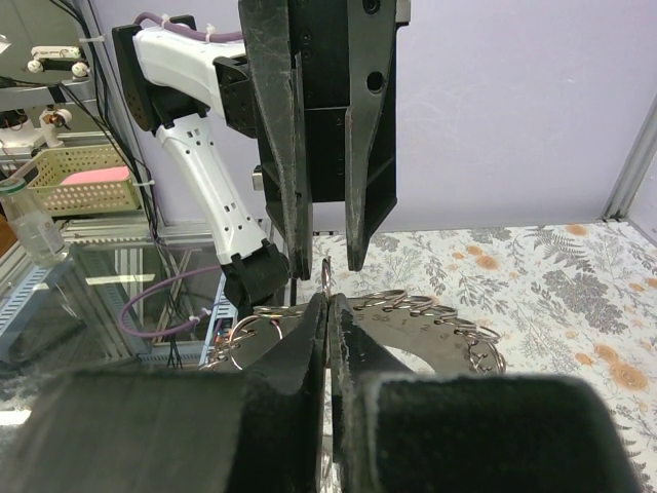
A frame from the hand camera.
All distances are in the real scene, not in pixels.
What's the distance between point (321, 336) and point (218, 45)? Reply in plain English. I get 0.358 m.
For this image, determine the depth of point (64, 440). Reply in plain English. I'd estimate 0.031 m.
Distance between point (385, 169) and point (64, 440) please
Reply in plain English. Roughly 0.188 m.
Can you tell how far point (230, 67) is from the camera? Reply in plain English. 0.322 m, roughly.
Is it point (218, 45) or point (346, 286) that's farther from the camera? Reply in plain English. I'd go with point (346, 286).
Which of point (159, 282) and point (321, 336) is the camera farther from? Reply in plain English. Probably point (159, 282).
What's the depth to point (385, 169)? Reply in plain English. Approximately 0.204 m.
